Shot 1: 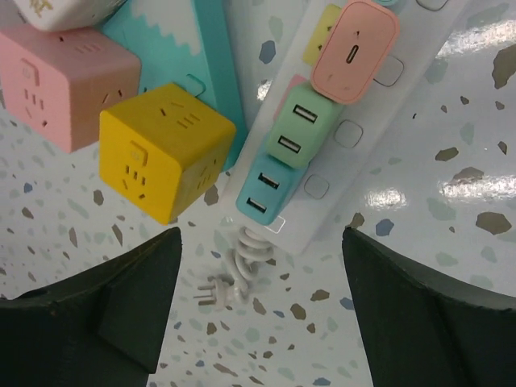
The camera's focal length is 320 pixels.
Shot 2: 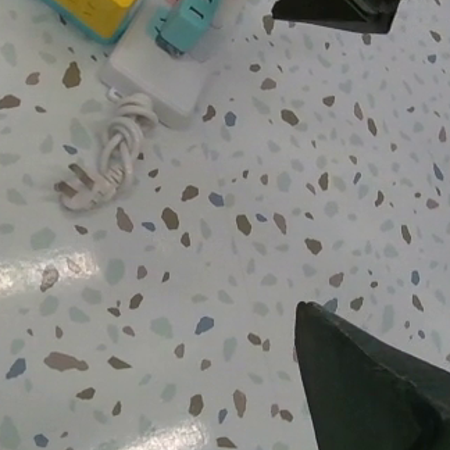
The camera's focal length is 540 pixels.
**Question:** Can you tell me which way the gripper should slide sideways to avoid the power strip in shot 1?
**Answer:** Left.

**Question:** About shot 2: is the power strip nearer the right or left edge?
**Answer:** Left.

